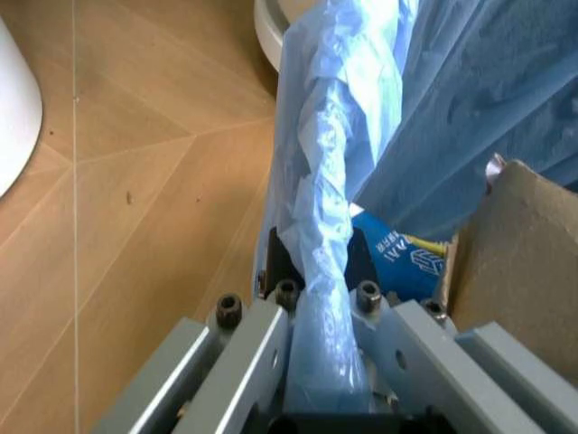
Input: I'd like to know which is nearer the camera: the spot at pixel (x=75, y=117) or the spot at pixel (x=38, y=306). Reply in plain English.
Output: The spot at pixel (x=38, y=306).
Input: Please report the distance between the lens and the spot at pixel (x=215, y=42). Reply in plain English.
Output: 63.8 centimeters or so.
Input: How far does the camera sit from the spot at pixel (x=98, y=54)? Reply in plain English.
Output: Depth: 58.3 centimeters.
